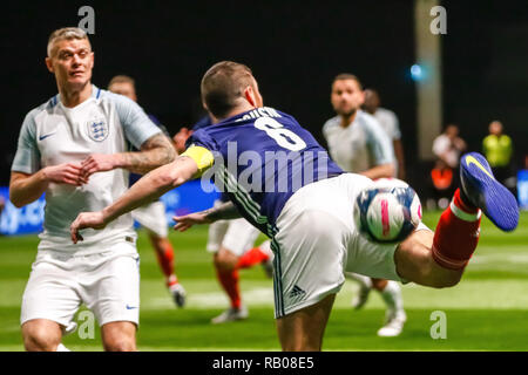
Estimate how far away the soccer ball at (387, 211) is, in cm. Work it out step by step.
Opposite edges: (353, 211), (421, 211)
Physical span ≈ 31.7 cm
Apparent span = 421 - 353 = 68 px
Focal length ≈ 1870 px
Depth = focal length · physical span / apparent span = 1870 · 31.7 / 68 = 871.8 cm
